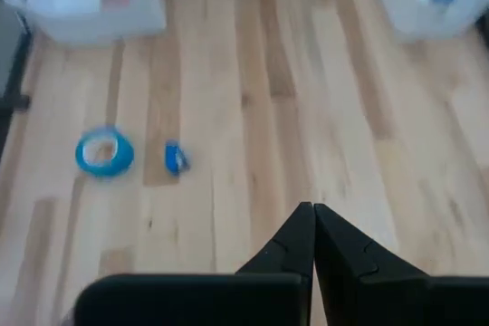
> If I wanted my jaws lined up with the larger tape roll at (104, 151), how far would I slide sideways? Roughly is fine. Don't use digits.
ten inches to the left
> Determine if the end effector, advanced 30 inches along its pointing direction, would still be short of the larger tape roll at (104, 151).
no
